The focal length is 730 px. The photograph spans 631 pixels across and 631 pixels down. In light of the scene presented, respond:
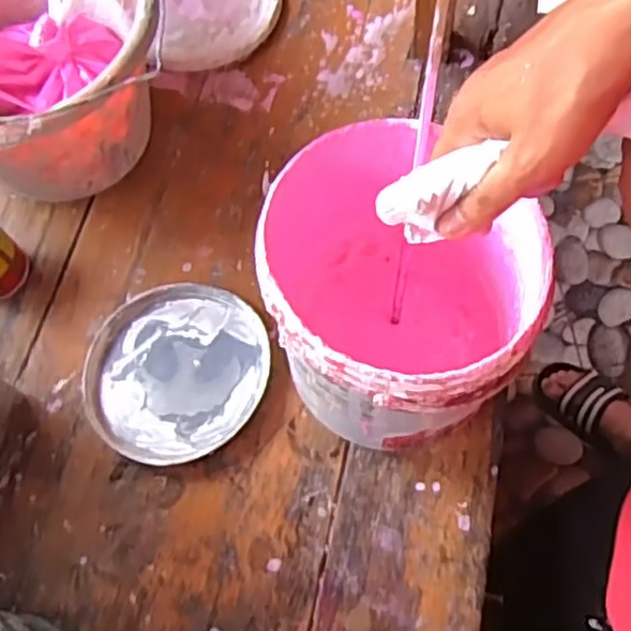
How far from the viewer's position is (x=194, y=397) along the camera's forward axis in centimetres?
59.8

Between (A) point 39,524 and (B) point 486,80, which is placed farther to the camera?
(A) point 39,524

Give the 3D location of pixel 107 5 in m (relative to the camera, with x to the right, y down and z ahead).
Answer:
(-0.196, -0.294, 0.682)

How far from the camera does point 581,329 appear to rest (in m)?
1.35

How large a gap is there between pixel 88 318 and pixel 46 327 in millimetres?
37

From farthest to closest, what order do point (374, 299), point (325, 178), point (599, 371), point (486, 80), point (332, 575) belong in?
point (599, 371)
point (374, 299)
point (332, 575)
point (325, 178)
point (486, 80)

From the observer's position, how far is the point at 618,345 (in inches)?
52.57

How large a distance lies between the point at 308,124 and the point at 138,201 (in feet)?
0.58

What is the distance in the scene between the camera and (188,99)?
2.350ft

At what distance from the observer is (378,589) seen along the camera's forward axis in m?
0.54

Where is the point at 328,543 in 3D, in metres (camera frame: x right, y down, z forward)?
(0.010, 0.169, 0.552)

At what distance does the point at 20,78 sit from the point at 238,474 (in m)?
0.38

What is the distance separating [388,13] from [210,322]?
0.39 metres

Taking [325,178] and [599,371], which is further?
[599,371]

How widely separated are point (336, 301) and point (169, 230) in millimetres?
176

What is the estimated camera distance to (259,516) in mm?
563

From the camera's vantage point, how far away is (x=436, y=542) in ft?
1.79

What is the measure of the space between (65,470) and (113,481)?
0.132 ft

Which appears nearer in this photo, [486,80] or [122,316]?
[486,80]

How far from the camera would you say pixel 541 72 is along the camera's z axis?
0.32 meters

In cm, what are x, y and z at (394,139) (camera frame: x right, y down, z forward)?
(5.2, -11.6, 46.8)

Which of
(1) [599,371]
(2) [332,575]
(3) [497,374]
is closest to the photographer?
(3) [497,374]

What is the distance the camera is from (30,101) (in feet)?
2.05
